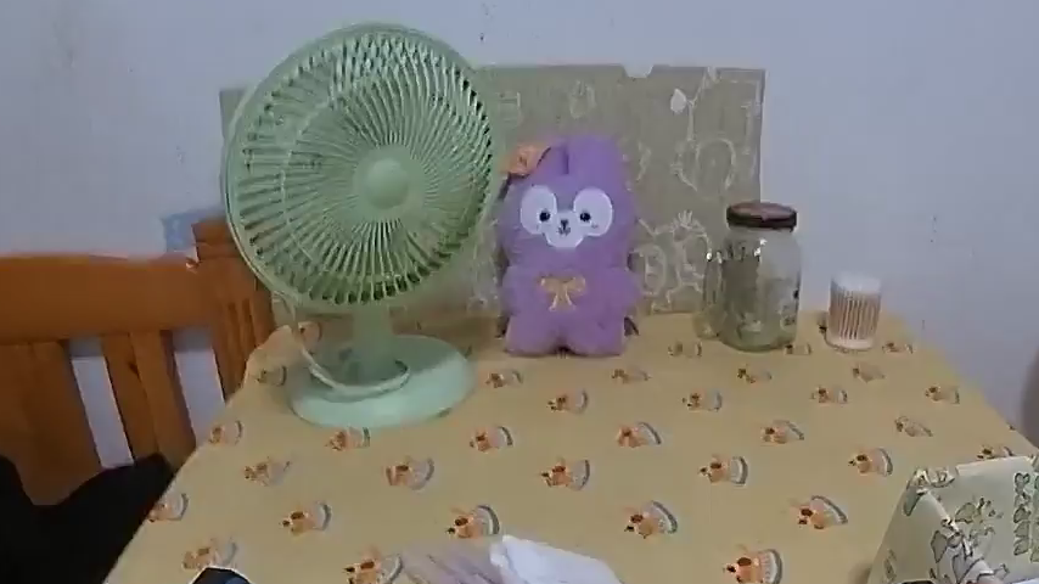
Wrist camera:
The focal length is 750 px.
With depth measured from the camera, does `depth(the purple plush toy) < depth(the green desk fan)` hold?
no
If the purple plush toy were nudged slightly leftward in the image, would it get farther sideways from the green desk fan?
no
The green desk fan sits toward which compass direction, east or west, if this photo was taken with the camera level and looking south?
east
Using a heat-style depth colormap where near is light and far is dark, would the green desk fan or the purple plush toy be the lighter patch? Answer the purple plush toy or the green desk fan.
the green desk fan
